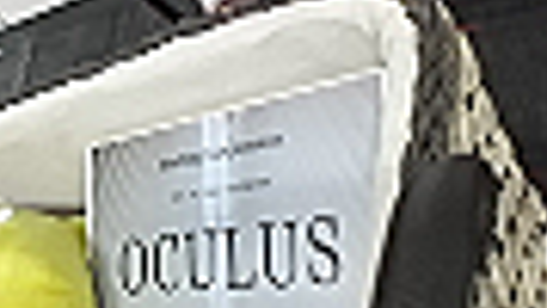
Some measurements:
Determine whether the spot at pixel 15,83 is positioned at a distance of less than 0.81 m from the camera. no
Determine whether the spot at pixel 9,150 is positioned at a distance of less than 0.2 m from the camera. no
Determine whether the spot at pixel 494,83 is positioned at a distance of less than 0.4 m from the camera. no
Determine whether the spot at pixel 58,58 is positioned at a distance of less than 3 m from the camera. yes
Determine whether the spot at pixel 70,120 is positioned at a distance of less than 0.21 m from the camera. no
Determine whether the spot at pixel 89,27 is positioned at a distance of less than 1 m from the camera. no
